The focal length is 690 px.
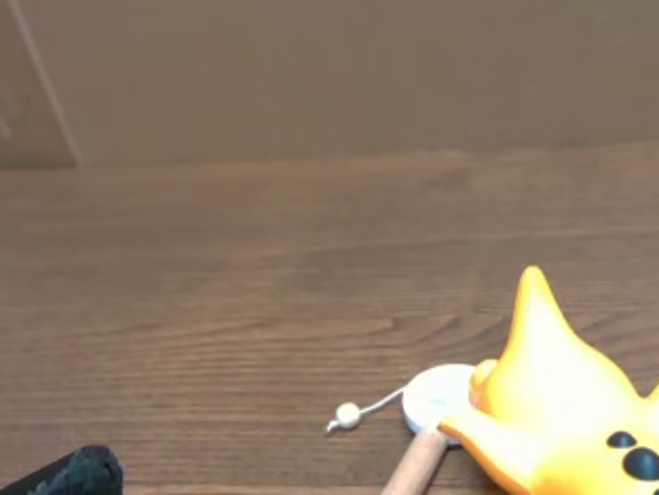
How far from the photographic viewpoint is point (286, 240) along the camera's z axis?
0.519 metres

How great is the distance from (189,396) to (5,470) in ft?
0.289

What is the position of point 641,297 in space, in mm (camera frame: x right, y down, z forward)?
(184, 30, 381)

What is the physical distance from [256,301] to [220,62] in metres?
0.260

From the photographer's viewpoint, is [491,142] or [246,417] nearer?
[246,417]

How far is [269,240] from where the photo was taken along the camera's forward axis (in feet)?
1.718

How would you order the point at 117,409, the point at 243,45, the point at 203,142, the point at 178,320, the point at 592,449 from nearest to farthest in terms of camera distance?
the point at 592,449 < the point at 117,409 < the point at 178,320 < the point at 243,45 < the point at 203,142

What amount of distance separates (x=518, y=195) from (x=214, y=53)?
0.292 metres

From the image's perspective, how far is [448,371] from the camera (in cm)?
35.0

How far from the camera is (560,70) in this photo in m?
0.550

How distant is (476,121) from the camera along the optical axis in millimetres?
592

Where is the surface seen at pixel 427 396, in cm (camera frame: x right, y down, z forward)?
(4.9, 7.4, 33.8)

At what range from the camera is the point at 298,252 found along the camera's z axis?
50.0 cm

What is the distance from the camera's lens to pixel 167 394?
39.3cm

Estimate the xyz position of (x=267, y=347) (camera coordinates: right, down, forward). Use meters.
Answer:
(-0.034, 0.058, 0.410)

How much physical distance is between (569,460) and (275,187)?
0.420 meters

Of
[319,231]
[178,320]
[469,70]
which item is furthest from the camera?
[469,70]

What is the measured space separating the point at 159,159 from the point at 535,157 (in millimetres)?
353

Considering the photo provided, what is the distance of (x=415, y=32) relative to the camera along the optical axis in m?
0.564

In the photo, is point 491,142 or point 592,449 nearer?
point 592,449

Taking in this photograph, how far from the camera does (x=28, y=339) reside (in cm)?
46.6

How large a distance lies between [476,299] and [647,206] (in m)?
0.164
